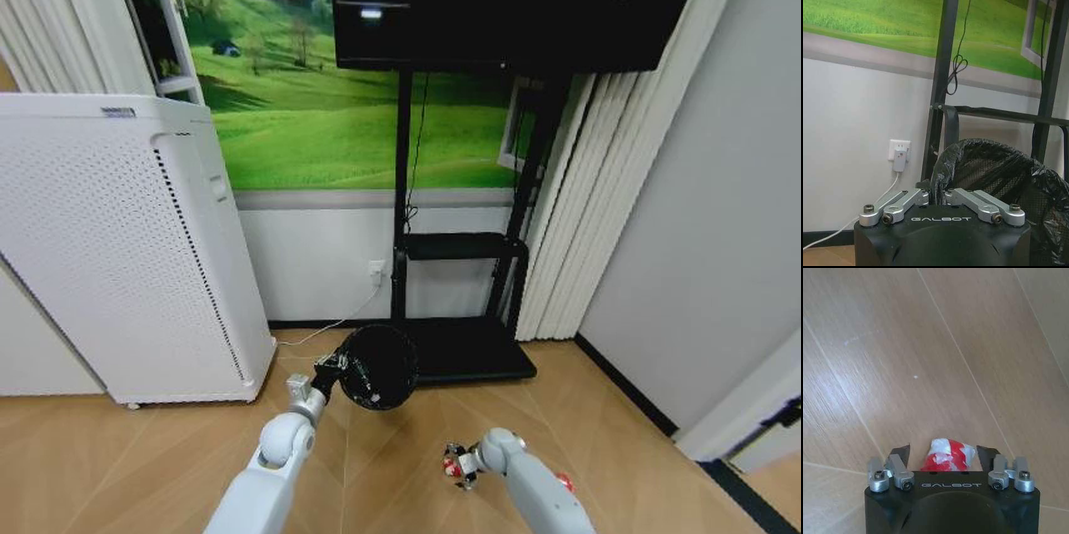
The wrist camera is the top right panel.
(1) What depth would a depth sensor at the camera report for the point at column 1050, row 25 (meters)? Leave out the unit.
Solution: 1.058
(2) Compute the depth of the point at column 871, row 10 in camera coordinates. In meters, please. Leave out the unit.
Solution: 0.776
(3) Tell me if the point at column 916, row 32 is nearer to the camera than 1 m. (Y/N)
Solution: Y
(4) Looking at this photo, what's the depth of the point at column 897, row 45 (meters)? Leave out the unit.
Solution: 0.823
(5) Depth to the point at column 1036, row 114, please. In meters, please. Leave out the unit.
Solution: 1.107
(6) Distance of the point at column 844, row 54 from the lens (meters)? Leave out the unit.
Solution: 0.759
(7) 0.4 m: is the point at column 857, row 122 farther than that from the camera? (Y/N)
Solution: Y
